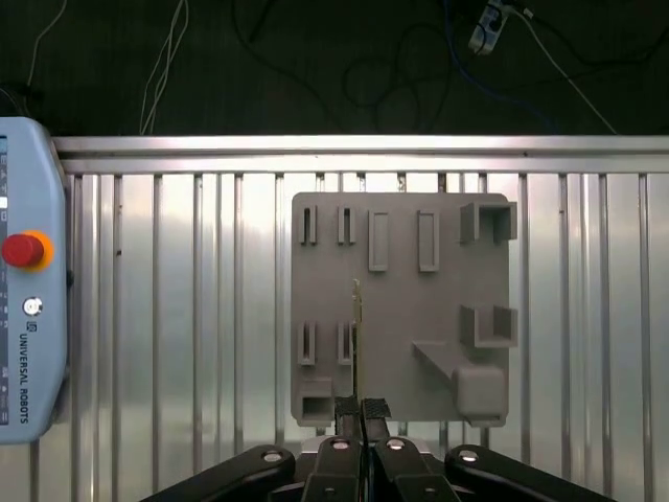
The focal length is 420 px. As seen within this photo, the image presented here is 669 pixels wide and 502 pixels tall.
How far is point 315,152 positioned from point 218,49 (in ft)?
3.409

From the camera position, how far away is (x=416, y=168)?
40.5cm

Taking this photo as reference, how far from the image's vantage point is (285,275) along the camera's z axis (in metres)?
0.402

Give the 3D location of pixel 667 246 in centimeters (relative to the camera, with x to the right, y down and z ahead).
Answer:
(33.0, -1.1, 40.3)

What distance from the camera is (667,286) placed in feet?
1.318

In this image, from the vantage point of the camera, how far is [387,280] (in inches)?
15.52

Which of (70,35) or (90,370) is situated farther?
(70,35)

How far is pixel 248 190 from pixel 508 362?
0.984ft

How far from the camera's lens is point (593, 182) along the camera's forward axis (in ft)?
1.328

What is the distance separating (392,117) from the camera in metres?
1.235

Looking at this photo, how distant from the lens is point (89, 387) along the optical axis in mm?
399

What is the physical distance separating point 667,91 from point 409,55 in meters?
0.791

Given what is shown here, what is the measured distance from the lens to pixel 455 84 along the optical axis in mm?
1238

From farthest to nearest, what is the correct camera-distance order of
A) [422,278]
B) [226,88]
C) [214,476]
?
[226,88]
[422,278]
[214,476]

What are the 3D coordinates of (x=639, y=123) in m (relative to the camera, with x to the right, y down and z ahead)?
(0.928, -0.404, 1.240)

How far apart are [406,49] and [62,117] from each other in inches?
41.77

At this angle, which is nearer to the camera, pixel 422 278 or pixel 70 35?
pixel 422 278

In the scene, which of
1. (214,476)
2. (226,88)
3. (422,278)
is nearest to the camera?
(214,476)

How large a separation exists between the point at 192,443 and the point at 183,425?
20 mm

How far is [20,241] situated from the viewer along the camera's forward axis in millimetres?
351

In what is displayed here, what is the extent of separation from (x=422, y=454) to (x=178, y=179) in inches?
14.37

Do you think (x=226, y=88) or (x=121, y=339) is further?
(x=226, y=88)

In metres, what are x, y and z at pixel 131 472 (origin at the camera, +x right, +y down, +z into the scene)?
(-0.195, 0.208, 0.397)
